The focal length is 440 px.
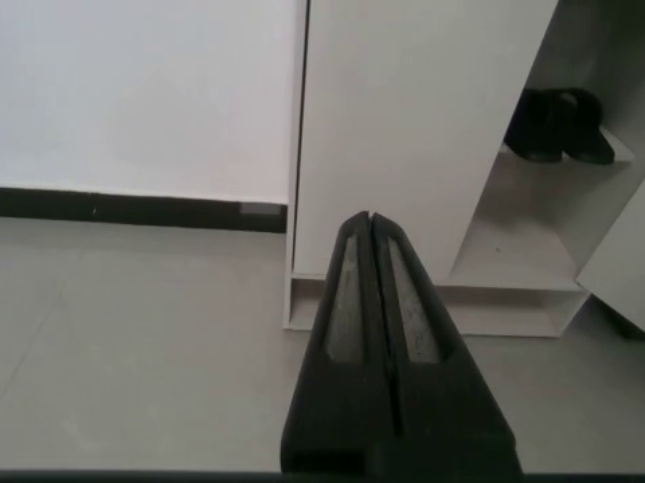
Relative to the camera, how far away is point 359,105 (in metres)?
0.47

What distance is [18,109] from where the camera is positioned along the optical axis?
0.76 meters

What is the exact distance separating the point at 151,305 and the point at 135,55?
16.20 inches

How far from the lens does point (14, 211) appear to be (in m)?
0.88

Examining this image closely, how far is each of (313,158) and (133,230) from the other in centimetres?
53.1

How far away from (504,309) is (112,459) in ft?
2.25

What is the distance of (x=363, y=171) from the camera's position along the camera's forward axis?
53.0cm

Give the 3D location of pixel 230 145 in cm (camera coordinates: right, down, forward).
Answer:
(-16.7, -17.5, 80.9)

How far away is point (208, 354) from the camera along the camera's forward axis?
71.4cm

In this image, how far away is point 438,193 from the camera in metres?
0.56

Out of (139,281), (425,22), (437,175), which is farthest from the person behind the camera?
(139,281)

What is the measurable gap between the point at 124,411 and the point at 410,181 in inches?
20.58

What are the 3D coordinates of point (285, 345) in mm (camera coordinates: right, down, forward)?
(-62, 175, 739)

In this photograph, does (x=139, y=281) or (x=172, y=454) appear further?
(x=139, y=281)

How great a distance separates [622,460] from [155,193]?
36.72 inches

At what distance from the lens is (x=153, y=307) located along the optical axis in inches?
30.38

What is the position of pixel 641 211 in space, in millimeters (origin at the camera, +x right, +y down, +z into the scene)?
(437, -42, 587)

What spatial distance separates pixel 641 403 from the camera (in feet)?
2.40

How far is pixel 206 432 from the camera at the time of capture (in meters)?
0.64

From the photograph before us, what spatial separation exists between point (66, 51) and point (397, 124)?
551 millimetres

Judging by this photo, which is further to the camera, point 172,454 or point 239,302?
point 239,302

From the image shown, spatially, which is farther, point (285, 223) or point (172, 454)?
point (285, 223)

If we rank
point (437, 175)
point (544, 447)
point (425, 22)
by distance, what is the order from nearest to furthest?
1. point (425, 22)
2. point (437, 175)
3. point (544, 447)
